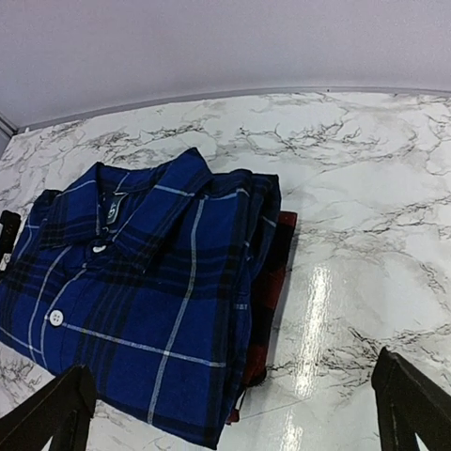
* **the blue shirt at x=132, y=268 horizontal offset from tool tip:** Left 0.07 meters.
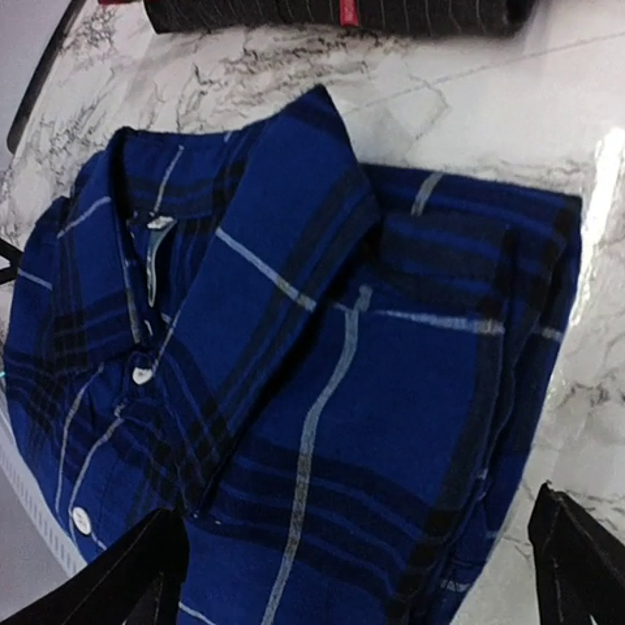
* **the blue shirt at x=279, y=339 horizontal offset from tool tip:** Left 0.02 meters.
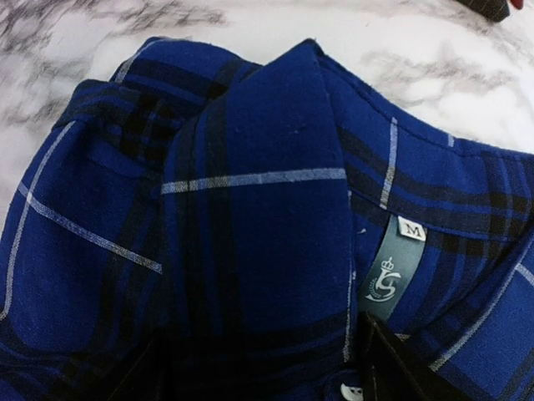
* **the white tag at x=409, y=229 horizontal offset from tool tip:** Right 0.05 meters.
